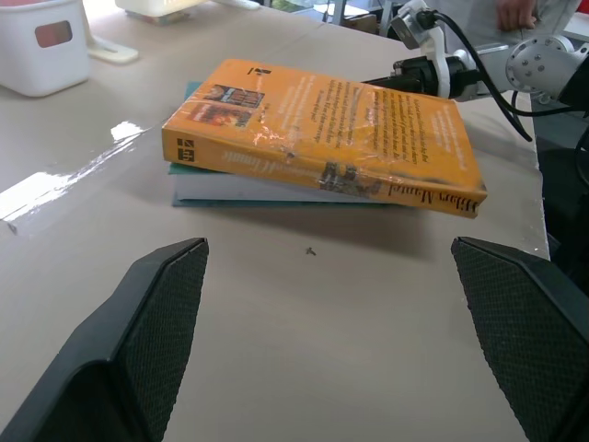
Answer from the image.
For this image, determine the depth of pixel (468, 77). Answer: 378 mm
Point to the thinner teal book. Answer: (276, 189)
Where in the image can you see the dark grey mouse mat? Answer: I don't see the dark grey mouse mat anywhere in the frame.
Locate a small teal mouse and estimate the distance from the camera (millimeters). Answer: This image doesn't seem to have a small teal mouse in it.
